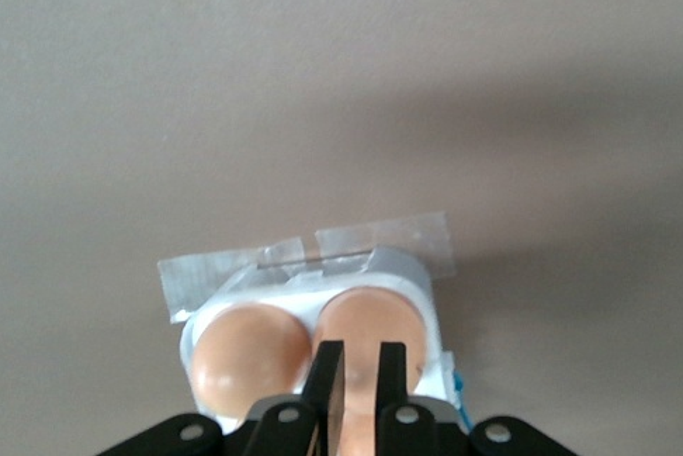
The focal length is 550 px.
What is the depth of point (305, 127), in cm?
22.3
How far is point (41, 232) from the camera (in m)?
0.24
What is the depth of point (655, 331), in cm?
23.8
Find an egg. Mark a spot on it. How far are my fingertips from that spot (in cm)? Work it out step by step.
Where the fingertips would meet: at (364, 375), depth ≈ 16.4 cm
Egg: at (250, 356), depth ≈ 17.7 cm
Ahead = object depth − fingertip depth = 17.7 − 16.4 = 1.3 cm
Right of the fingertips ≈ -3.8 cm
Down from the fingertips ≈ -0.1 cm
Straight-line distance = √(ahead² + right² + down²) = √(1.3² + (-3.8)² + (-0.1)²) = 4.0 cm
